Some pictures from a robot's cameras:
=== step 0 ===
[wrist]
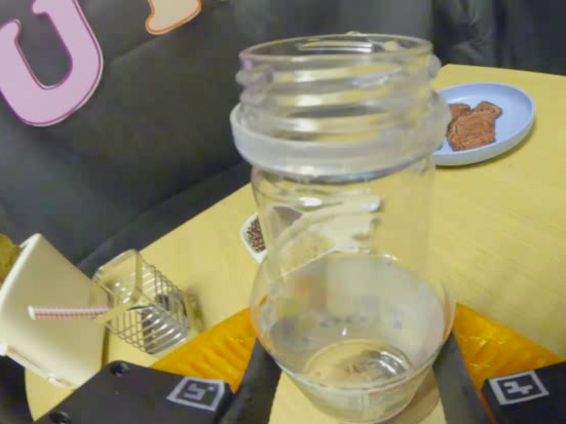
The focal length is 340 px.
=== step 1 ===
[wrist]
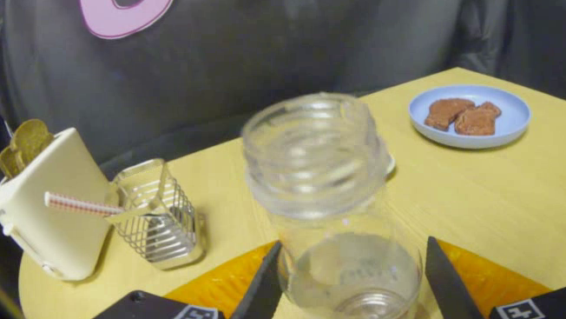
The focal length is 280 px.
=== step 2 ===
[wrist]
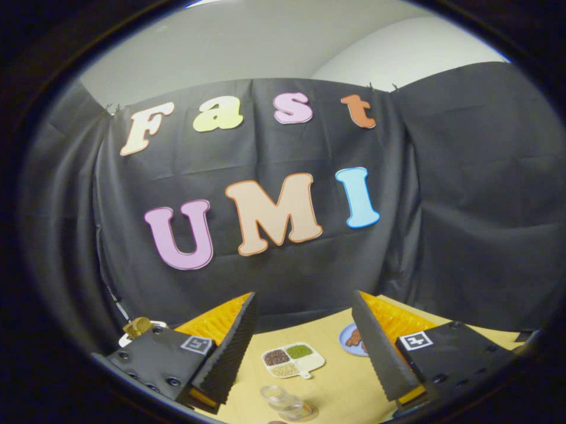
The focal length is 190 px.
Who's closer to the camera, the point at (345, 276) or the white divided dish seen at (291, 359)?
the white divided dish seen at (291, 359)
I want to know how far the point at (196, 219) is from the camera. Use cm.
roughly 65.5 centimetres
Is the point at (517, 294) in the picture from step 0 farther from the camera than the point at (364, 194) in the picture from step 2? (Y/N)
N
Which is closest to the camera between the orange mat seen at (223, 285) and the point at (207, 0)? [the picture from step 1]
the orange mat seen at (223, 285)
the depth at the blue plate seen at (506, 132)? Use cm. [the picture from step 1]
roughly 30.4 centimetres
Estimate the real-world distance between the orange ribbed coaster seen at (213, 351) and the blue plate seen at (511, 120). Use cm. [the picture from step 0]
roughly 42.6 centimetres
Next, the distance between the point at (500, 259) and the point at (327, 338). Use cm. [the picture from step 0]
roughly 20.0 centimetres
